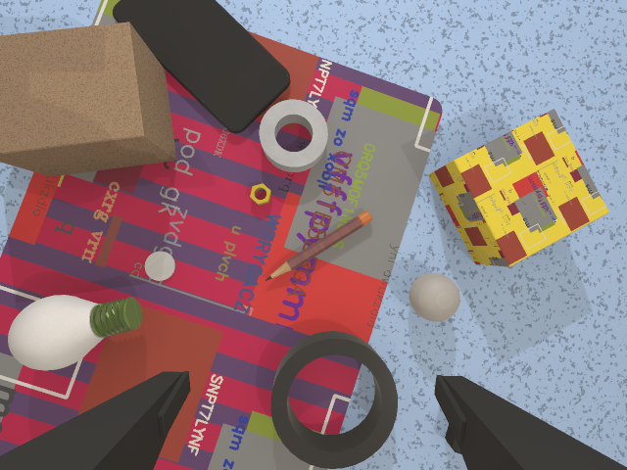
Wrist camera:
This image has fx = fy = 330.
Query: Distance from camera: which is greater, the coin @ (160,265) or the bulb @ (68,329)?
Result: The coin is the more distant one.
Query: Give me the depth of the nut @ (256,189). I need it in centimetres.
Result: I'd say 28.0 centimetres.
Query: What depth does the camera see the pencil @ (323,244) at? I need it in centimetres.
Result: Close to 27.9 centimetres.
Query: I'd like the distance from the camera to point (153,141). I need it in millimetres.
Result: About 238 millimetres.
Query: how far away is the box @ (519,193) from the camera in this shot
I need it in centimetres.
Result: Roughly 24.9 centimetres from the viewpoint.
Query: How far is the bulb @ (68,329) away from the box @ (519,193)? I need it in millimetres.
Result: Approximately 346 millimetres.
